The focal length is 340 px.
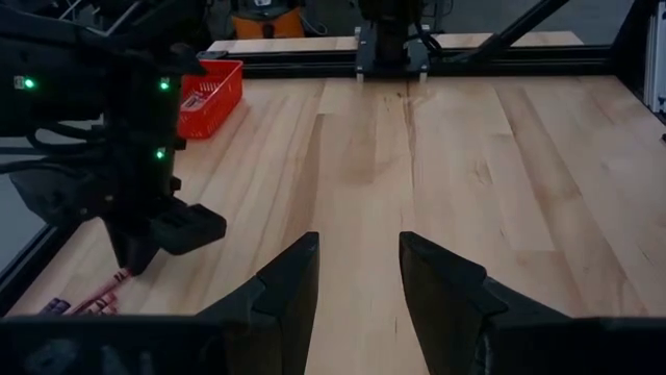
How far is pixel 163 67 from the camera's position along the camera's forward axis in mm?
255

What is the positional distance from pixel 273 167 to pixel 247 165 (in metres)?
0.037

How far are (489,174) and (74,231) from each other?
494 mm

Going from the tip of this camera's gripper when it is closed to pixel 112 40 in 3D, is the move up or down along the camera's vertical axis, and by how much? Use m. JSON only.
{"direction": "up", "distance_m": 0.119}

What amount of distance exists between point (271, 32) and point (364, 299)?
2211mm

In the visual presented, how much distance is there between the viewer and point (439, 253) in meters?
0.087

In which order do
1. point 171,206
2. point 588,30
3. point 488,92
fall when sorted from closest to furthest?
1. point 171,206
2. point 488,92
3. point 588,30

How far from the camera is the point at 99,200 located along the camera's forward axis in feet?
0.812

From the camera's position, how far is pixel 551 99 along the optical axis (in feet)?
1.662

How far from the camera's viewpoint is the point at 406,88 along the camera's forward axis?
557 mm

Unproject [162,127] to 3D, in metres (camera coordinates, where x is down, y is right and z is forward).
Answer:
(-0.051, -0.140, 0.271)

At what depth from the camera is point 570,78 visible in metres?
0.544

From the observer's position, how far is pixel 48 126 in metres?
0.221

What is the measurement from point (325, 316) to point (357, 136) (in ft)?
0.857

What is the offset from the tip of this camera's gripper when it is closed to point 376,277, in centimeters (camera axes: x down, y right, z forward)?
(6.3, 2.8, 20.8)

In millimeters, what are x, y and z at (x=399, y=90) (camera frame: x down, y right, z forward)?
(-166, 105, 556)

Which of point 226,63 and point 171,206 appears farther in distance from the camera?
point 226,63

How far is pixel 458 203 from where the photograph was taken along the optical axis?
1.229 ft

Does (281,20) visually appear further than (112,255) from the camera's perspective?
Yes

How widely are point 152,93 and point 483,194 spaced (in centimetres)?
34.2

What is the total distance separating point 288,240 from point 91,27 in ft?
0.781

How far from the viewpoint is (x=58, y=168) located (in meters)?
0.232

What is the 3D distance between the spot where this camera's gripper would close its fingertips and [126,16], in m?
0.229

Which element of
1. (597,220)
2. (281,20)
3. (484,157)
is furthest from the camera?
(281,20)

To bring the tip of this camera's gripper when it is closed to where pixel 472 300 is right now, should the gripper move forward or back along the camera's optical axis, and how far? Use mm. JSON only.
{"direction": "back", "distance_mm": 46}

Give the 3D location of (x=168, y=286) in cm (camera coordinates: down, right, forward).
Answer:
(9.4, -16.3, 32.6)

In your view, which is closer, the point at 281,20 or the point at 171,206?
the point at 171,206
